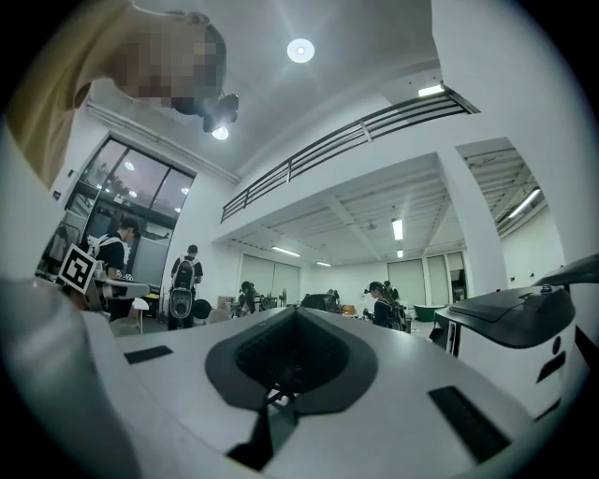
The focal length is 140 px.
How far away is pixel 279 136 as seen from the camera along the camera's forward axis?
3592 millimetres

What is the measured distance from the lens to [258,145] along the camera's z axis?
153.24 inches

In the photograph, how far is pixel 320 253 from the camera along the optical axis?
225.89 inches

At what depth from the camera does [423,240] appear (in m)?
3.954

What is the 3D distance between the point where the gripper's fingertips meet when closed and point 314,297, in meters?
1.095

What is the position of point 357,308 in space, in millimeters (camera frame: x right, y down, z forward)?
(2720, 3225, 5931)

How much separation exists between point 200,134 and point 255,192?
9.492 ft

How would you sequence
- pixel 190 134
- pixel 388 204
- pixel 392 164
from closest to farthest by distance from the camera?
pixel 392 164
pixel 388 204
pixel 190 134

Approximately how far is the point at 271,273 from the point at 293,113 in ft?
19.299

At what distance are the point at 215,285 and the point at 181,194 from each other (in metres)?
3.303

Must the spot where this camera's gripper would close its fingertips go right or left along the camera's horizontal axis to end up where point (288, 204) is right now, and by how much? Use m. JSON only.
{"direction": "left", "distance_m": 0.153}

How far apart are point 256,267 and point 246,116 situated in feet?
17.212

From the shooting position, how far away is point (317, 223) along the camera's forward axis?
322.3 cm

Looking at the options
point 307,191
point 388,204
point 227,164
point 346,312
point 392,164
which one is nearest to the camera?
point 392,164

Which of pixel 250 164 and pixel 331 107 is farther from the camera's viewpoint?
pixel 250 164

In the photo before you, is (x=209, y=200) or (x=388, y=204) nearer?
(x=388, y=204)

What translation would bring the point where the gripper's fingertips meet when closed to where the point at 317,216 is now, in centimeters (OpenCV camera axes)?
(39.5, -51.2, 282.0)

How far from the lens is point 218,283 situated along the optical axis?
4.202 m

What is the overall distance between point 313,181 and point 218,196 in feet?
13.995

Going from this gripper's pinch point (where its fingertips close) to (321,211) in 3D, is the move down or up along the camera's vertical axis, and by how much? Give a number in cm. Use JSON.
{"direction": "up", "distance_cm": 57.5}

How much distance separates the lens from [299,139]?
10.570ft

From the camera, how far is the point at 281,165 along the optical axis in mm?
2984

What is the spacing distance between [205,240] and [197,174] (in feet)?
7.991

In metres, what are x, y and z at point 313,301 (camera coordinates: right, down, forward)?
(0.112, 0.510, 1.090)

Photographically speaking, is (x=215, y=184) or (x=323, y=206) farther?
(x=215, y=184)

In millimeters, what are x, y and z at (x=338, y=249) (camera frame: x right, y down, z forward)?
(1436, 394, 5102)

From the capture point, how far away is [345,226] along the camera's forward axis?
3.301m
